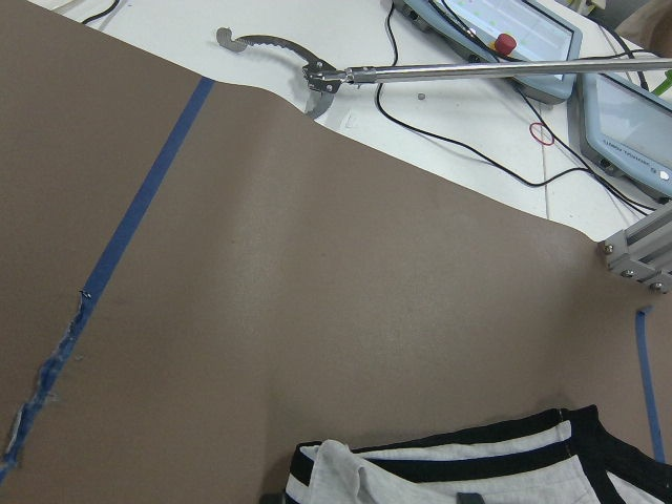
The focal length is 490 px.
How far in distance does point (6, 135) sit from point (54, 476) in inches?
7.95

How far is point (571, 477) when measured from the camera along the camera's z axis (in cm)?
31.6

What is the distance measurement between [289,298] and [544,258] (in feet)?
0.753

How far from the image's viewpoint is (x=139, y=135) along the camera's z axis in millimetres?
330

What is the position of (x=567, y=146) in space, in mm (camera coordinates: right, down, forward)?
(332, -156, 702)

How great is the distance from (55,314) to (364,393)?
0.584 ft

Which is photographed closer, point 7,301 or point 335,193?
point 7,301

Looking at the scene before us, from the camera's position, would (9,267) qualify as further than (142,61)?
No

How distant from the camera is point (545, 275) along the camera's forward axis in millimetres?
401

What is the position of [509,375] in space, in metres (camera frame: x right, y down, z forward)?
(0.121, 0.084, 0.340)

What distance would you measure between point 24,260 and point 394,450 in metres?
0.230

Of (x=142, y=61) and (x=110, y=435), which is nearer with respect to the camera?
(x=110, y=435)

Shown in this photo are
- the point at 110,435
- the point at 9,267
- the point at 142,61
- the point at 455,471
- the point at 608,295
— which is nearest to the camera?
the point at 110,435

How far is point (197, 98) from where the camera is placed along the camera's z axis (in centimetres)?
36.4

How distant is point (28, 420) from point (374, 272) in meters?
0.216

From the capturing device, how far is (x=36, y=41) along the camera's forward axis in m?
0.338

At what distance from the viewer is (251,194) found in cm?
33.8

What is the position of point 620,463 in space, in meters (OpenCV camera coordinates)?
(0.194, 0.143, 0.332)

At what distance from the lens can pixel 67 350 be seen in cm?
25.0

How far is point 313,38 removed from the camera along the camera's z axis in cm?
61.9

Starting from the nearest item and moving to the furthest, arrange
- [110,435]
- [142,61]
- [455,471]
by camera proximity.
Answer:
[110,435]
[455,471]
[142,61]

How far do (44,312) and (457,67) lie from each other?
21.43 inches

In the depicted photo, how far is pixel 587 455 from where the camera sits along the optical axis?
32.6cm
